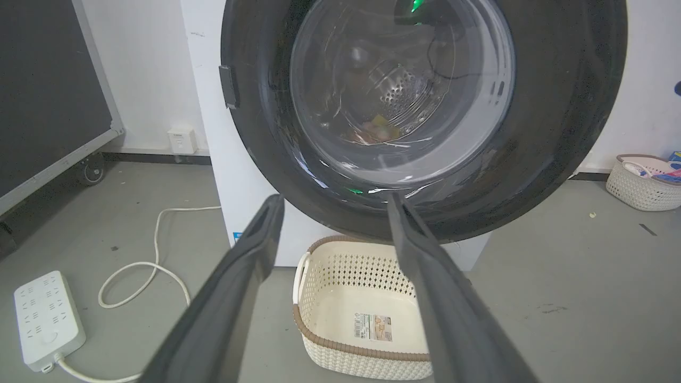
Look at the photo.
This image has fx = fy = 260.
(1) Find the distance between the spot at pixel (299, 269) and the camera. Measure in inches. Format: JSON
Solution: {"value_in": 18.8}
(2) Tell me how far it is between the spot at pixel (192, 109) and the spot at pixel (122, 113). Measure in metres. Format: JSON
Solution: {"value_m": 0.293}
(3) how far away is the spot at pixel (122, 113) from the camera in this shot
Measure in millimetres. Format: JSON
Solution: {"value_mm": 1003}
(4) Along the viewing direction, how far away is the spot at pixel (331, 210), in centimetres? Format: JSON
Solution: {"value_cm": 49.1}
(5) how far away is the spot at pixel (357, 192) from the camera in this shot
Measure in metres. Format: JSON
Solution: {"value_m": 0.487}
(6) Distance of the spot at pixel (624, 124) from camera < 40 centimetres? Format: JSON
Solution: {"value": false}
